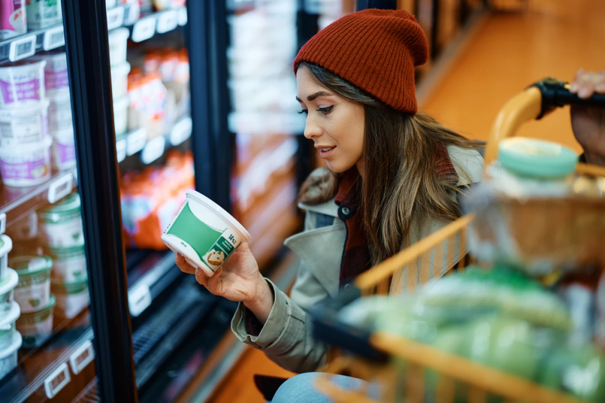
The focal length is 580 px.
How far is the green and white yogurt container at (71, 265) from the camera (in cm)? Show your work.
Endpoints: (68, 248), (68, 284)
Actual size ≈ 10.7 cm
Size in pixels = 284 - 248 = 36 px
Depth = focal length * actual size / size in pixels = 580 * 10.7 / 36 = 172.4 cm
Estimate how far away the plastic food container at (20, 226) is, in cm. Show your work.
Endpoints: (6, 226), (38, 226)
Actual size ≈ 8.6 cm
Size in pixels = 38 - 6 = 32 px
Depth = focal length * actual size / size in pixels = 580 * 8.6 / 32 = 155.9 cm
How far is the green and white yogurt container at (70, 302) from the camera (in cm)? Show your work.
Endpoints: (52, 291), (88, 291)
Actual size ≈ 11.1 cm
Size in pixels = 88 - 52 = 36 px
Depth = focal length * actual size / size in pixels = 580 * 11.1 / 36 = 178.8 cm
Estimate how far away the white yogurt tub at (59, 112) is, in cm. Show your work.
Endpoints: (58, 89), (61, 129)
Actual size ≈ 11.1 cm
Size in pixels = sqrt((61 - 58)^2 + (129 - 89)^2) = 40 px
Depth = focal length * actual size / size in pixels = 580 * 11.1 / 40 = 160.9 cm
